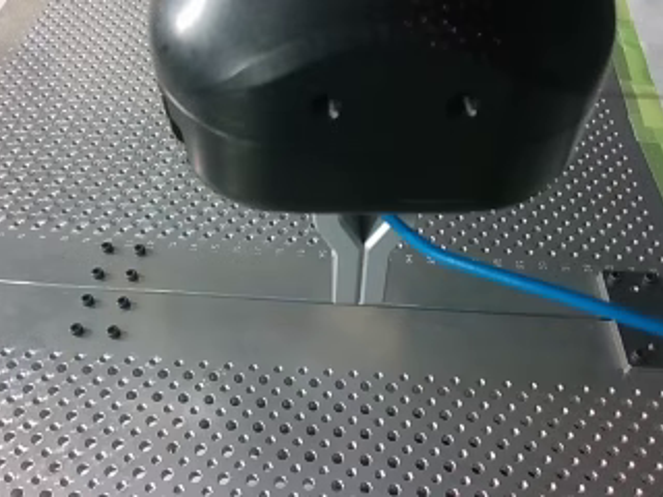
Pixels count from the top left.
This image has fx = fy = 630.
Input: Of the spot at pixel (x=330, y=326) and the spot at pixel (x=121, y=191), which one is farther from the camera?
Output: The spot at pixel (x=121, y=191).
Input: Of the spot at pixel (x=388, y=442) and the spot at pixel (x=168, y=293), which one is farther from the camera?
Output: The spot at pixel (x=168, y=293).
Input: In the actual world, the spot at pixel (x=330, y=326) is how far from the spot at pixel (x=121, y=191)? Use mm.
Output: 260 mm.
Input: For the log: distance between the spot at pixel (x=291, y=396) and the spot at pixel (x=342, y=413)? Use mm.
Output: 42 mm.
Input: The spot at pixel (x=342, y=413) — depth? Use mm.
Output: 474 mm.
Input: From the camera's point of view, is the spot at pixel (x=291, y=396) more than 800 mm away? Answer yes or no.
Output: No.
